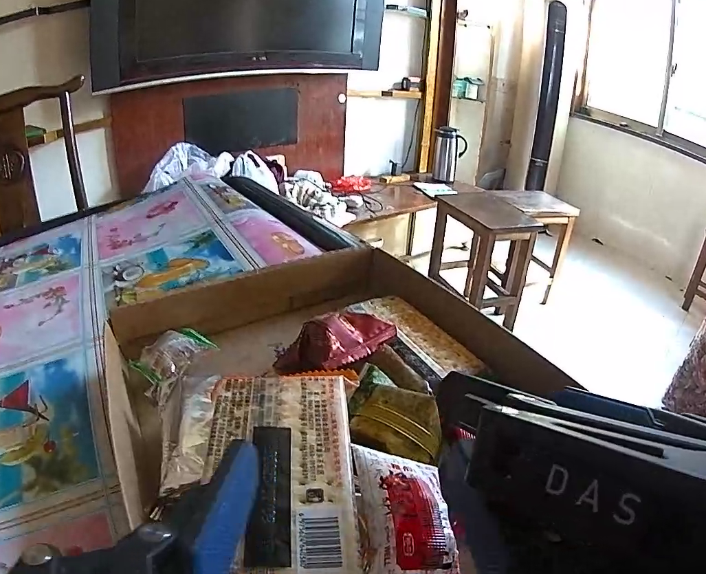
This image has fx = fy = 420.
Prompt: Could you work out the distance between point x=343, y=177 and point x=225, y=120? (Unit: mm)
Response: 704 millimetres.

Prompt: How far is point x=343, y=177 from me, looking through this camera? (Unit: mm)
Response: 2096 millimetres.

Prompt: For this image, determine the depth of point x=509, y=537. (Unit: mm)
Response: 75 millimetres.

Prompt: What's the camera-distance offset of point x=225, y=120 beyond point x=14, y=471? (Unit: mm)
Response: 1420 millimetres.

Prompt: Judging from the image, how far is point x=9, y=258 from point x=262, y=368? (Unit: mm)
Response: 426 millimetres.

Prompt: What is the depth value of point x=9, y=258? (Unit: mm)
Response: 410 millimetres.

